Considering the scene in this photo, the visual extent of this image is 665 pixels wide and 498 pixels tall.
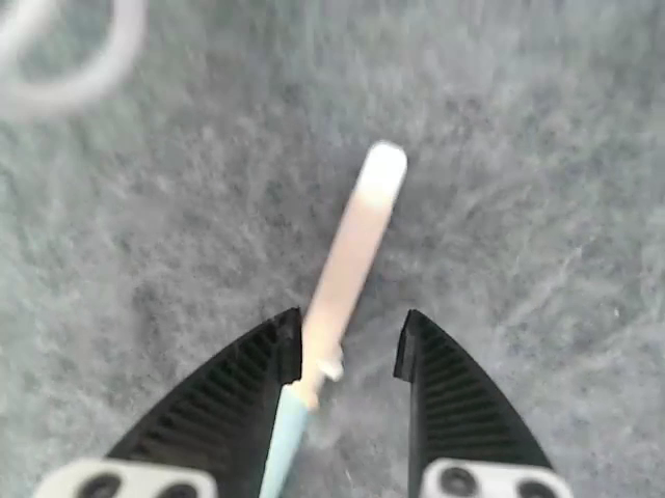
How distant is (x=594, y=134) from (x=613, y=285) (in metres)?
0.046

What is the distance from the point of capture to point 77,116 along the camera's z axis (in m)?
0.141

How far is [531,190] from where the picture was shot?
5.40 inches

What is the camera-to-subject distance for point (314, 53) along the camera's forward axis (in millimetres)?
134

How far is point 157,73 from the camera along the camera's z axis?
0.137 meters

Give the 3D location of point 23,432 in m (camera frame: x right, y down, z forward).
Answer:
(-0.117, 0.067, 0.171)

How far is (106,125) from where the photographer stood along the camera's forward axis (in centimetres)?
14.1

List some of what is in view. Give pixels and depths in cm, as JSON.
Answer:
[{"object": "pen", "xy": [348, 249], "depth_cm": 14.0}]

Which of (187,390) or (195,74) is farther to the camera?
(195,74)

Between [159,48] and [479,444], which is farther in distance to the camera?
[159,48]

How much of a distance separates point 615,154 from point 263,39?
0.345 feet

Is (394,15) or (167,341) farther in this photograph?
(167,341)

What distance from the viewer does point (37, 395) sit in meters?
0.166

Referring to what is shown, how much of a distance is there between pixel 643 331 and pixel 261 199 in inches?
4.94

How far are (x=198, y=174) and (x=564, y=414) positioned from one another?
14.1 centimetres

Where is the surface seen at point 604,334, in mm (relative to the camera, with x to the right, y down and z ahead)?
(82, 27, 147)

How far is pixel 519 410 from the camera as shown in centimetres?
15.6

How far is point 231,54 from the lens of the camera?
13.5cm
